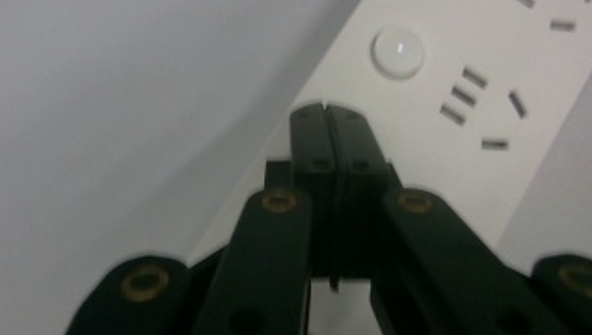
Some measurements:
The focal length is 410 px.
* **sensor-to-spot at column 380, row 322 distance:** 8.1cm
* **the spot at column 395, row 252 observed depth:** 7.0cm
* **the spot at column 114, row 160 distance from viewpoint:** 13.6cm
